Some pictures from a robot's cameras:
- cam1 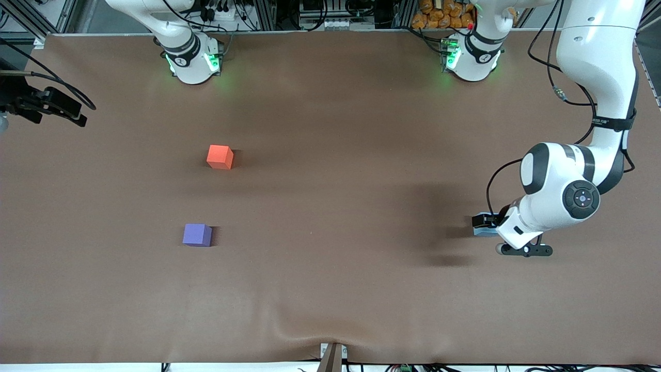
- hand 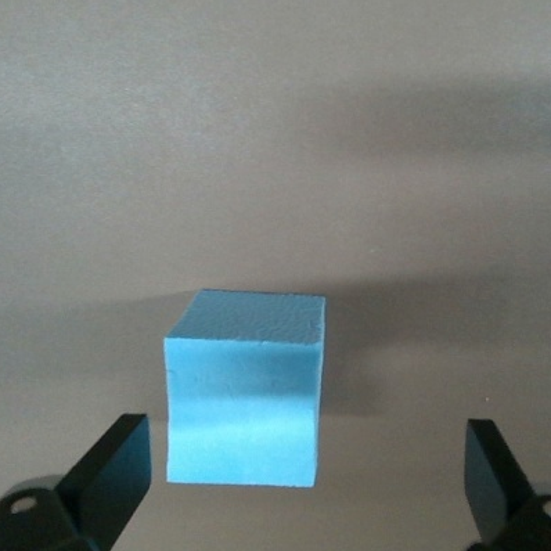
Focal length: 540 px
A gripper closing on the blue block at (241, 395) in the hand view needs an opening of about two inches.
